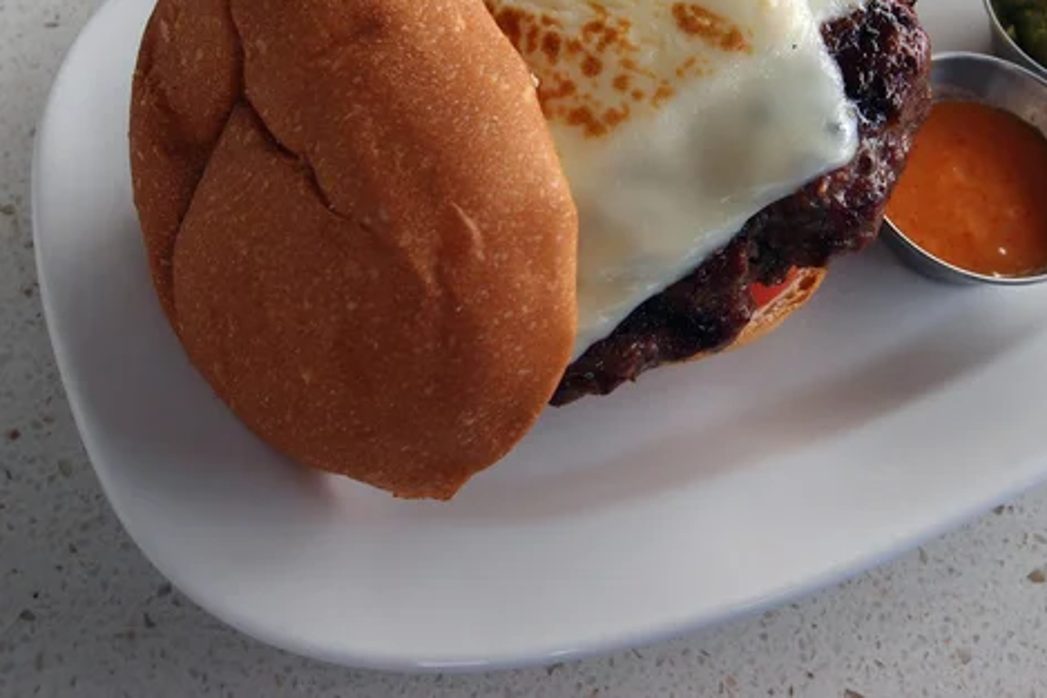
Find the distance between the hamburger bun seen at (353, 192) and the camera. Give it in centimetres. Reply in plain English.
From the viewpoint of this photo, the hamburger bun seen at (353, 192) is 31.5 cm away.
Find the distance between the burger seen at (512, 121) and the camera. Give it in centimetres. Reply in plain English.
From the lens, the burger seen at (512, 121) is about 32.5 cm away.
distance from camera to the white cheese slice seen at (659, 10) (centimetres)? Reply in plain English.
The camera sees the white cheese slice seen at (659, 10) at a depth of 34.9 cm.
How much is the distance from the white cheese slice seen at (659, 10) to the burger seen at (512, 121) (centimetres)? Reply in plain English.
The 3D distance between the white cheese slice seen at (659, 10) and the burger seen at (512, 121) comes to 4.2 cm.
